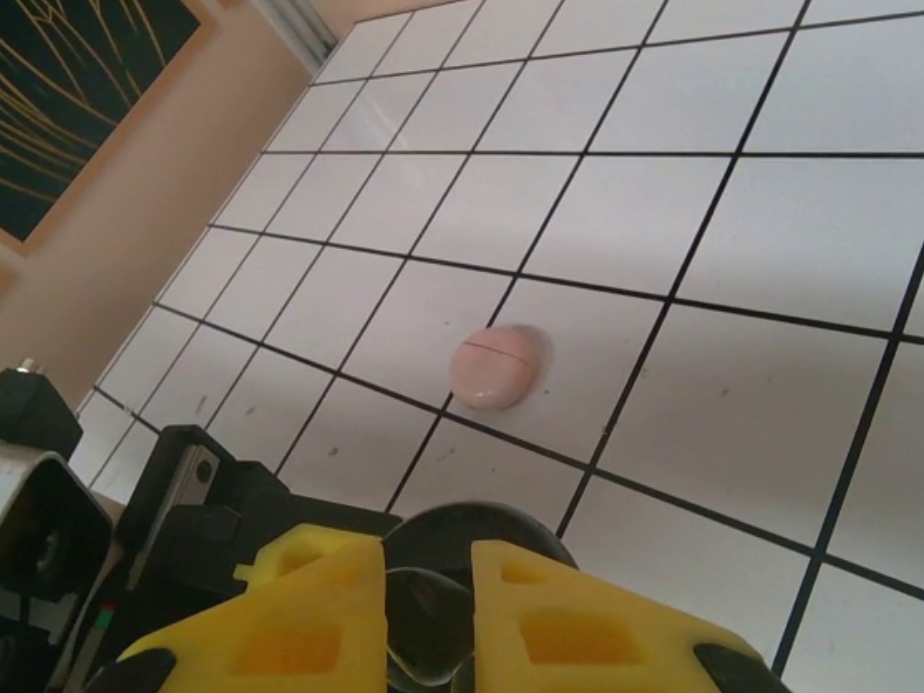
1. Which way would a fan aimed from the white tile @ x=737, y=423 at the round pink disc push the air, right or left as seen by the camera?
left
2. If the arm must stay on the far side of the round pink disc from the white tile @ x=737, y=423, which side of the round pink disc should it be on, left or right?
left
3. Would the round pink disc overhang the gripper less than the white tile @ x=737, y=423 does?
yes
